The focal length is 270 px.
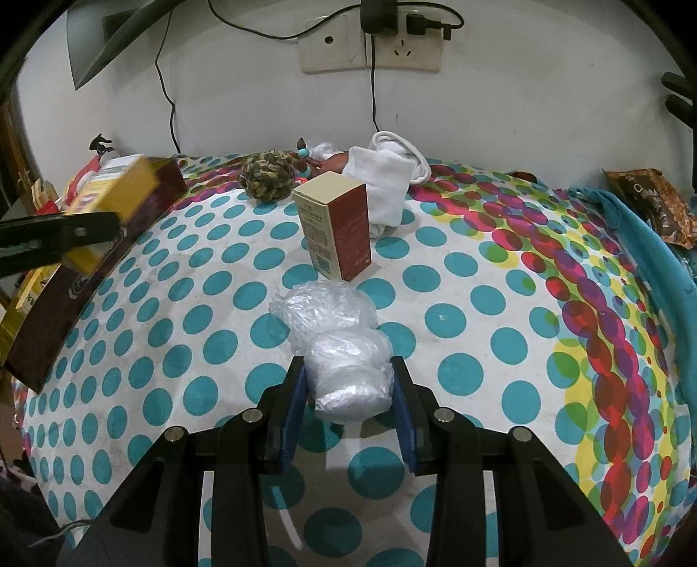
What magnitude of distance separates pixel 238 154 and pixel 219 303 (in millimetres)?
319

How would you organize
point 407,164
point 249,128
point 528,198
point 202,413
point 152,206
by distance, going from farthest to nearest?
point 249,128 > point 152,206 > point 528,198 > point 407,164 > point 202,413

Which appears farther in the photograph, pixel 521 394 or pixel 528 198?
pixel 528 198

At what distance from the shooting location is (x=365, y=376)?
0.093 m

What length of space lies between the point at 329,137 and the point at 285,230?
7.64 inches

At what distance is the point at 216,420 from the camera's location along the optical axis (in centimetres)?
11.6

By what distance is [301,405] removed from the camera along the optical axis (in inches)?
3.64

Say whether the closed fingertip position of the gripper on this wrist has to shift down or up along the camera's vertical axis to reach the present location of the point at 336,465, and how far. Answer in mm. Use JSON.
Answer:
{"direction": "down", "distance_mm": 37}

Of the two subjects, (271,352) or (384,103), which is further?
(384,103)

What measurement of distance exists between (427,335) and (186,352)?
0.145 metres

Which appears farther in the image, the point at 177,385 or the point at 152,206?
the point at 152,206

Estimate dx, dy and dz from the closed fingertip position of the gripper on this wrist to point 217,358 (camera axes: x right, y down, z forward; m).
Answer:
(-0.077, 0.000, 0.011)

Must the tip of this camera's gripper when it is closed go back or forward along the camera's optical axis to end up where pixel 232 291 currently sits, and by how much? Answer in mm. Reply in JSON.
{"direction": "forward", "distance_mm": 44}

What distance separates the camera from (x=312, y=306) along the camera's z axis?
0.391 feet

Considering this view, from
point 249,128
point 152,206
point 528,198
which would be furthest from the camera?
point 249,128

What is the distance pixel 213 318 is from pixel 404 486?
5.78 inches

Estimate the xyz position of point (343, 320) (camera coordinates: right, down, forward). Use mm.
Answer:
(-1, 11, 117)

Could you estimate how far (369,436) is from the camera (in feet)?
0.357

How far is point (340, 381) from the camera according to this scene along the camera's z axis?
92mm

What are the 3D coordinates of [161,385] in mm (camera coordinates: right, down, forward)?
(-114, 54, 129)

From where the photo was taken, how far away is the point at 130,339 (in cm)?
15.2

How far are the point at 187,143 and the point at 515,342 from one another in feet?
1.860

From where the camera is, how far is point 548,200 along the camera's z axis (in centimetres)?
22.5

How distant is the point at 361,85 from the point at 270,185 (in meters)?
0.177

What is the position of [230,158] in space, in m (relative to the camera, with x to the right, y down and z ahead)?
(-0.188, -0.221, 0.360)

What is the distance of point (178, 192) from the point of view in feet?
0.931

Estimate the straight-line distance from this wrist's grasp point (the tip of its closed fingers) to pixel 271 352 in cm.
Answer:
4.4
